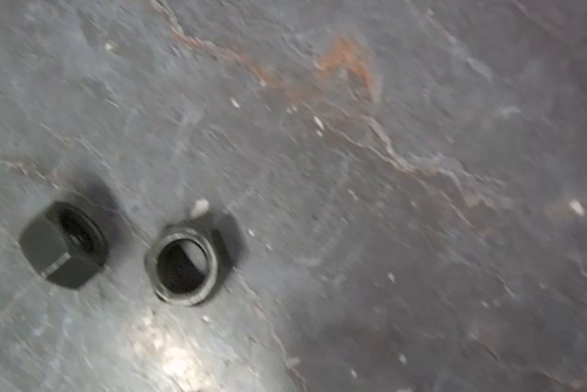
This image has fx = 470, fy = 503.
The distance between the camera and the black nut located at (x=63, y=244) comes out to 12.4 cm.
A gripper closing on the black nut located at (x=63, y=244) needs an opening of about 2.1 cm.
